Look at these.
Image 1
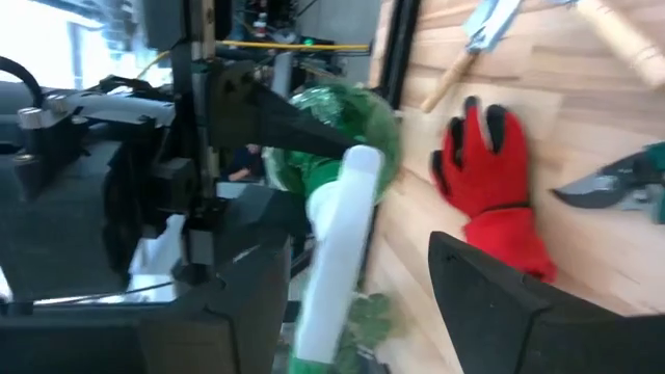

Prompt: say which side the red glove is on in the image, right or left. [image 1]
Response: right

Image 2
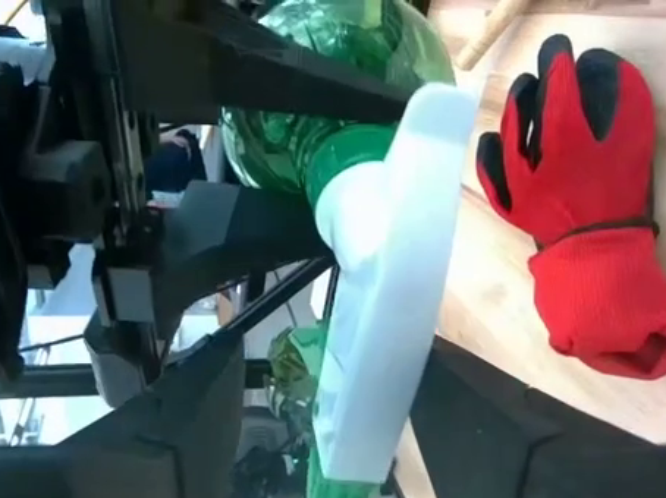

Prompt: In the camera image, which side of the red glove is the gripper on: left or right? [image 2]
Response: left

